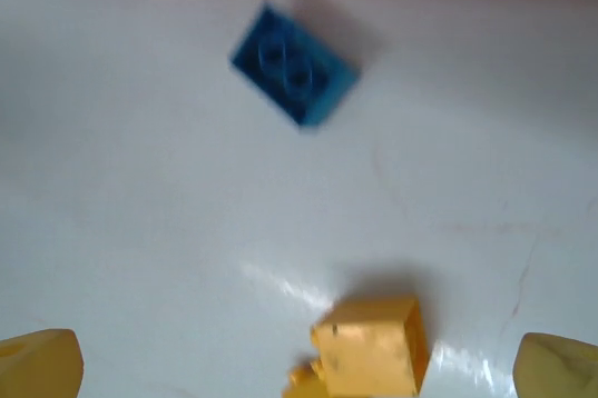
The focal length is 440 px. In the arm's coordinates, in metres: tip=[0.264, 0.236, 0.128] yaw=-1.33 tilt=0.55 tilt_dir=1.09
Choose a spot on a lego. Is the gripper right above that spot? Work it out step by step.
Lego: at (280, 57)
Going straight down, the gripper lands at: (404, 246)
Gap right in the picture ≈ -0.051 m
Gap up in the picture ≈ 0.082 m
Picture right, in the arm's axes = (cos(yaw), sin(yaw)) = (cos(-1.33), sin(-1.33)) = (0.238, -0.971)
Picture up, in the arm's axes = (-sin(yaw), cos(yaw)) = (0.971, 0.238)
Move = gap right × picture right + gap up × picture up = -0.051 × (0.238, -0.971) + 0.082 × (0.971, 0.238) = (0.067, 0.069) m
New position = tip + move = (0.264, 0.236) + (0.067, 0.069) = (0.331, 0.305) m
Distance to move = √(0.067² + 0.069²) = 0.096 m
Lined up (within 0.02 m)? 0.096 ≥ 0.02, so no
